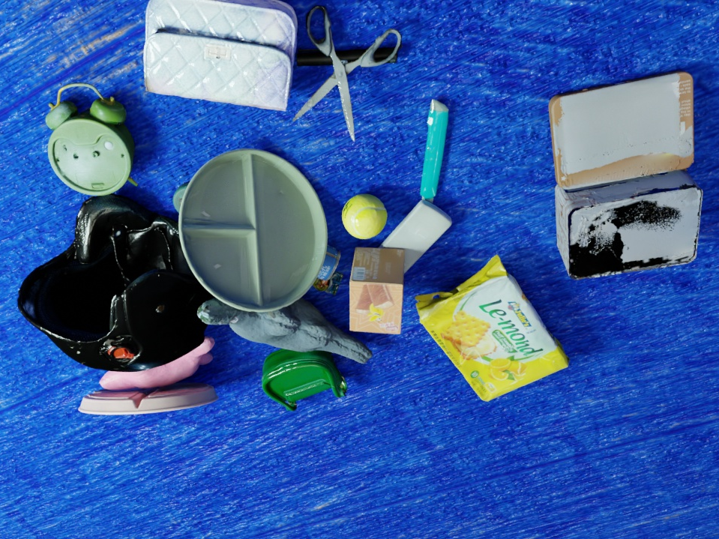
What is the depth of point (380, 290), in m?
0.996
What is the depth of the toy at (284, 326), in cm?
106.7
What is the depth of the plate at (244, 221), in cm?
96.5
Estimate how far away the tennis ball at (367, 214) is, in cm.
100.5
